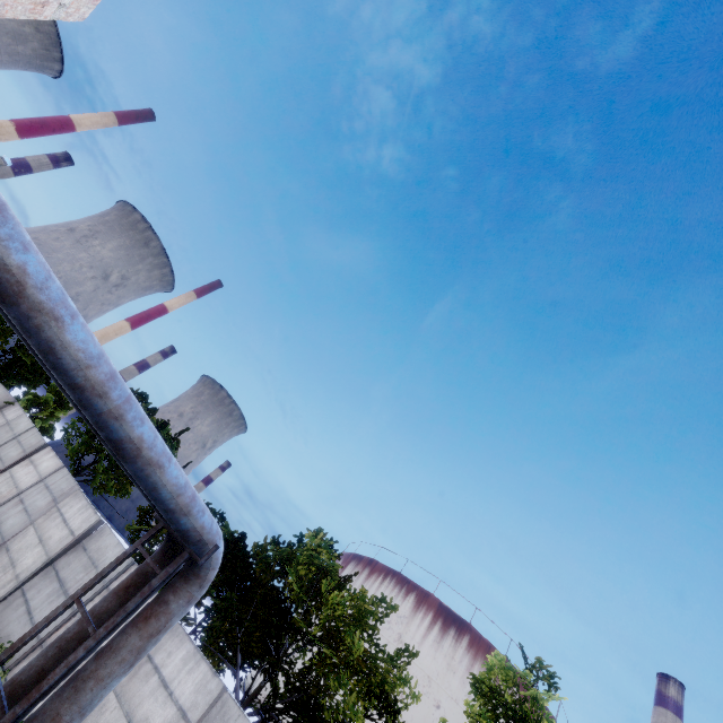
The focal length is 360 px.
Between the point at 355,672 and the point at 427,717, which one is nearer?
the point at 355,672

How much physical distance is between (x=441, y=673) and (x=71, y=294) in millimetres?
102173

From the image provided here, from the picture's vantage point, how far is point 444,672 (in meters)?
58.5

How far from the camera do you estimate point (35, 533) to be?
14.2 metres

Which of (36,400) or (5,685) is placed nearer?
(5,685)

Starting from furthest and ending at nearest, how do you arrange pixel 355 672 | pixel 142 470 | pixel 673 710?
pixel 673 710, pixel 355 672, pixel 142 470

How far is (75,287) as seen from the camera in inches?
3115

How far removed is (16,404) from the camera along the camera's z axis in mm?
24203

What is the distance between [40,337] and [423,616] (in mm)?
76914

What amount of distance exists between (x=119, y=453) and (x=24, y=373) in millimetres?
30405

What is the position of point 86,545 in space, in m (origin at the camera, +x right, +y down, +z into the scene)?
(-10.20, 6.81, 13.41)

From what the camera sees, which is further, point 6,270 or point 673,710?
point 673,710

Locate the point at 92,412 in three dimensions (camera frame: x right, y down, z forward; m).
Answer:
(-3.39, 0.65, 4.55)

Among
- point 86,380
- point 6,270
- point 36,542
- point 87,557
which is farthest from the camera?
point 36,542

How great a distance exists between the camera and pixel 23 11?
11.4 meters

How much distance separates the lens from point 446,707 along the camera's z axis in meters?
55.8

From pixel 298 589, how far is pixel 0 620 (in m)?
9.52

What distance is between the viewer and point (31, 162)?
78375 mm

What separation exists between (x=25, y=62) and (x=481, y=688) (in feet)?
383

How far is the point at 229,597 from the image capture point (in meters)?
12.3

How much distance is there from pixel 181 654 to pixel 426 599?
69.0m

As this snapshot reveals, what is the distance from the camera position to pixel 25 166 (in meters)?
77.9

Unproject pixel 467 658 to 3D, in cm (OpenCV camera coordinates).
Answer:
(1763, 4950, 6034)
